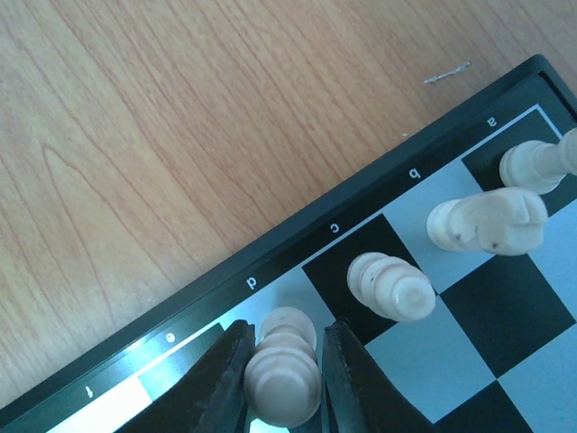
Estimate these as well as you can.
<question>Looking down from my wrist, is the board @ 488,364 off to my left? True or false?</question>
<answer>false</answer>
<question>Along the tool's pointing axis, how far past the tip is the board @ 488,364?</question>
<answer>0.9cm</answer>
